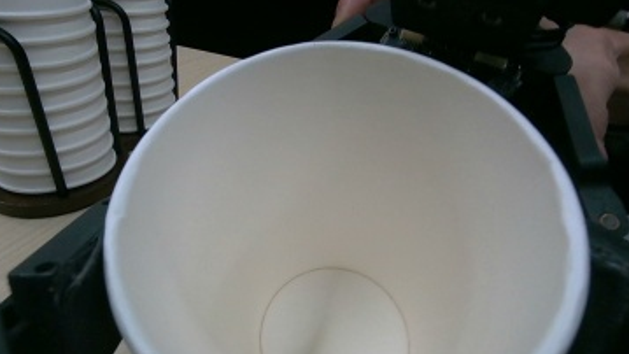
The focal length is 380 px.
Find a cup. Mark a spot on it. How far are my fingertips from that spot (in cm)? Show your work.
Where the fingertips would meet: pixel (321, 200), depth ≈ 11.4 cm
Cup: pixel (339, 228), depth ≈ 11.4 cm
Ahead = object depth - fingertip depth = 11.4 - 11.4 = 0.0 cm
Right of the fingertips ≈ 0.5 cm
Down from the fingertips ≈ 0.9 cm
Distance = sqrt(ahead^2 + right^2 + down^2) = sqrt(0.0^2 + 0.5^2 + 0.9^2) = 1.0 cm
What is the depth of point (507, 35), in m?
0.10
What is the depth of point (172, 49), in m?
0.36
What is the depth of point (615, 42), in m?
0.18
